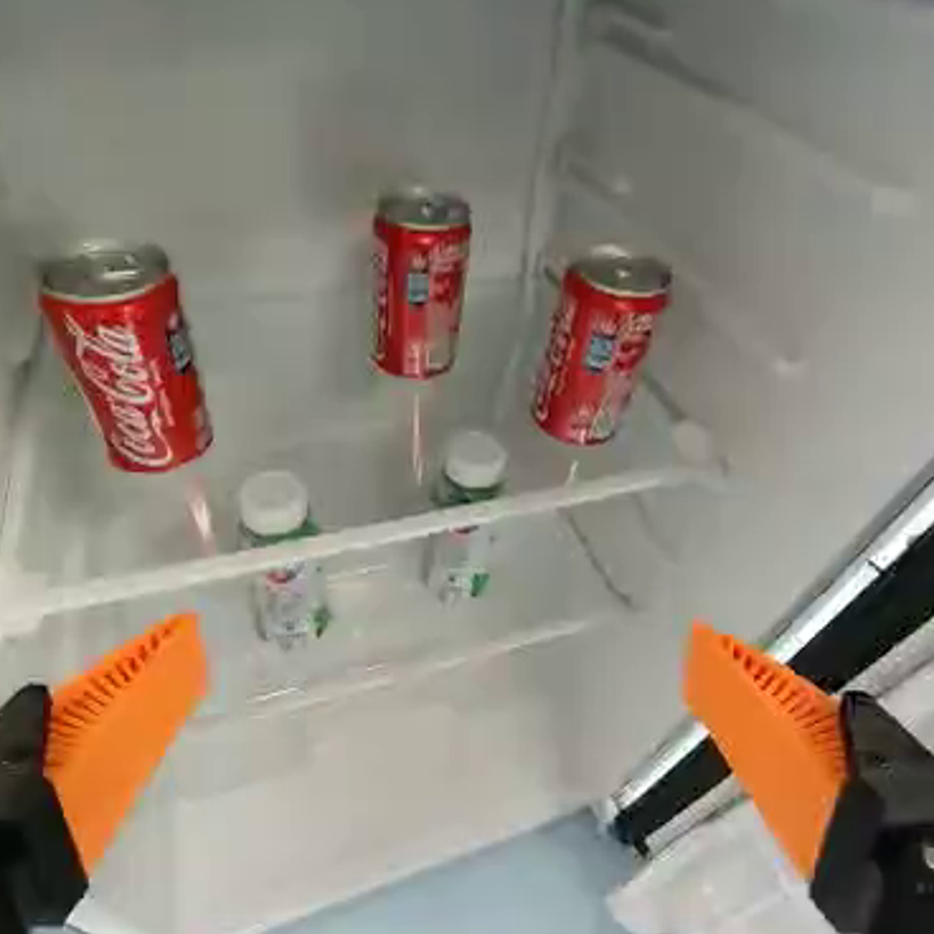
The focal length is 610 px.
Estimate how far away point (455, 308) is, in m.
0.372
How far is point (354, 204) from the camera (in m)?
0.452
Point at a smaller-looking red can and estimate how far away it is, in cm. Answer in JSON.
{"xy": [420, 224], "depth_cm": 33.2}
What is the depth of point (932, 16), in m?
0.225
